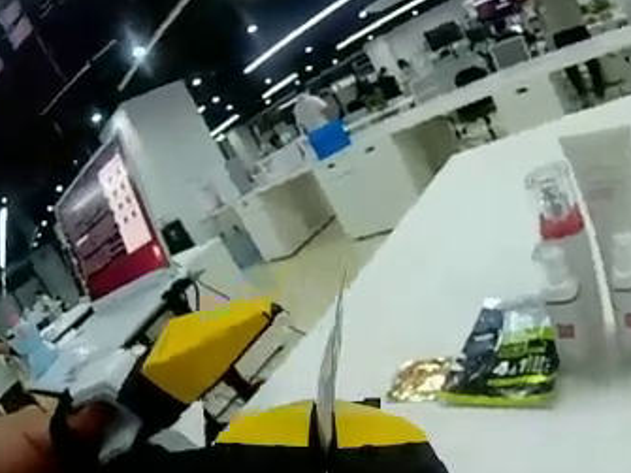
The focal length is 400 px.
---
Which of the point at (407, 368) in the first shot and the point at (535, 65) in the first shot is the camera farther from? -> point at (535, 65) in the first shot
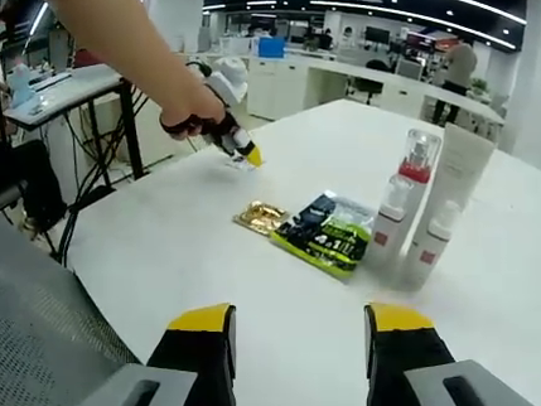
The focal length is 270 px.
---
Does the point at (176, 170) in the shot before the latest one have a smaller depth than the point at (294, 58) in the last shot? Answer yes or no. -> no
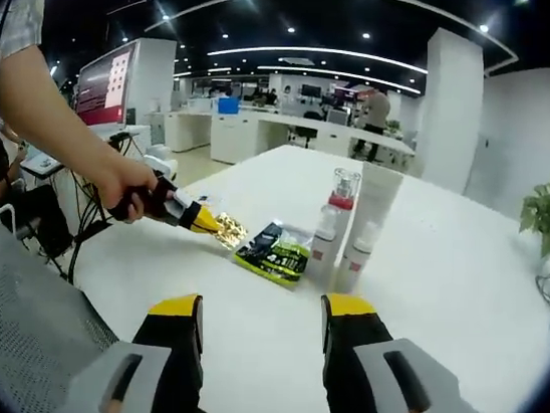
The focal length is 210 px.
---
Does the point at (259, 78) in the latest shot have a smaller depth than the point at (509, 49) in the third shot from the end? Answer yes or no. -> no
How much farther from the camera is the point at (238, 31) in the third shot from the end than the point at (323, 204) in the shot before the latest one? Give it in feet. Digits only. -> 14.1
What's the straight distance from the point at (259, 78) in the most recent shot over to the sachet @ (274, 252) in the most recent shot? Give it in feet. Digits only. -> 19.6
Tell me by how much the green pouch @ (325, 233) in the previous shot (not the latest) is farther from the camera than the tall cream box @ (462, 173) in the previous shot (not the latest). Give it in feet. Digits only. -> 0.4
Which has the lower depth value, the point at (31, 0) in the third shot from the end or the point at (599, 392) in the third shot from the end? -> point at (599, 392) in the third shot from the end
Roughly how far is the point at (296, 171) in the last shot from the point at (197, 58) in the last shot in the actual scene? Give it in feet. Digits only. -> 19.3
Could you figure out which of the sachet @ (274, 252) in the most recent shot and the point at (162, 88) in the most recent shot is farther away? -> point at (162, 88) in the most recent shot
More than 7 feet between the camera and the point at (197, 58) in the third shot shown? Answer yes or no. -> yes
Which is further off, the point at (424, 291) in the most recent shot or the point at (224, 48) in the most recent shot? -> point at (224, 48) in the most recent shot
